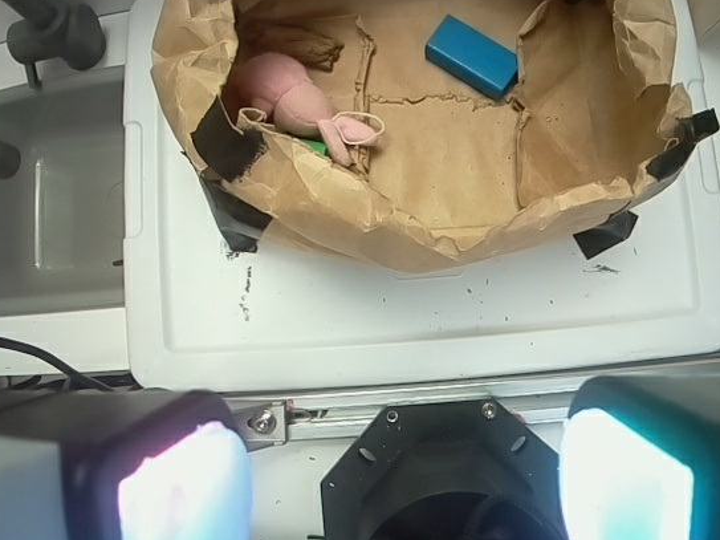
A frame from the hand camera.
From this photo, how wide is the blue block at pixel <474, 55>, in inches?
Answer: 1.3 inches
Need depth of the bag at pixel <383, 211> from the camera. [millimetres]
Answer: 169 millimetres
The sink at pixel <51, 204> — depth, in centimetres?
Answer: 38.3 centimetres
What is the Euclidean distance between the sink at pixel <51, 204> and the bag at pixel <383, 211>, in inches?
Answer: 14.8 inches
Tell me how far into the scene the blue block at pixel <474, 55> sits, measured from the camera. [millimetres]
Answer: 286 millimetres
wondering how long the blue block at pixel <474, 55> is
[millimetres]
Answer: 64 millimetres
